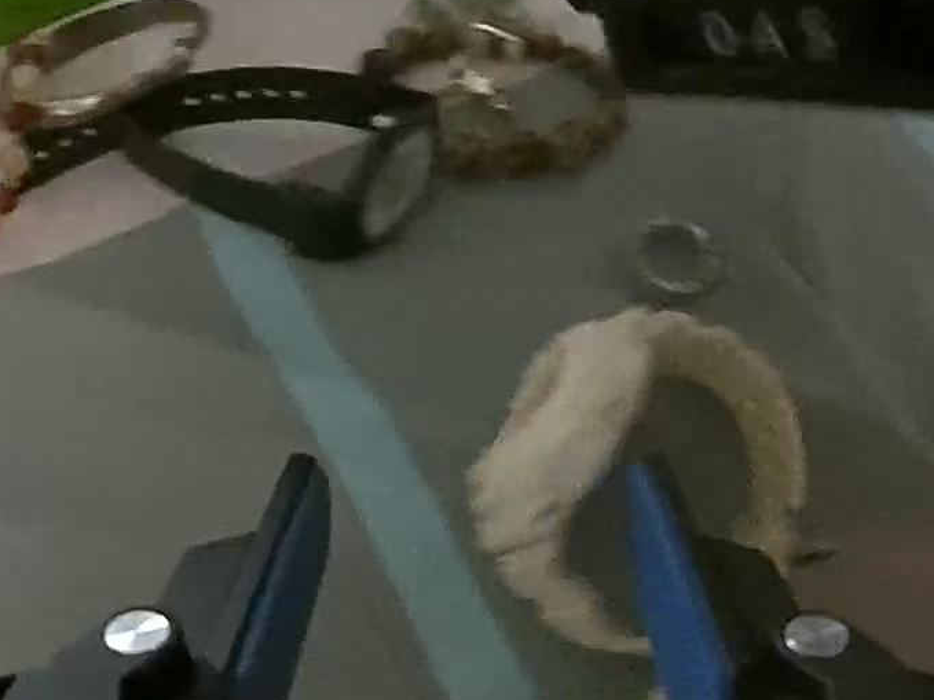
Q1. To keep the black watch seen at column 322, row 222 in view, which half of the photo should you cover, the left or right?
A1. right

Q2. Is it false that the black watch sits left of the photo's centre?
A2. no

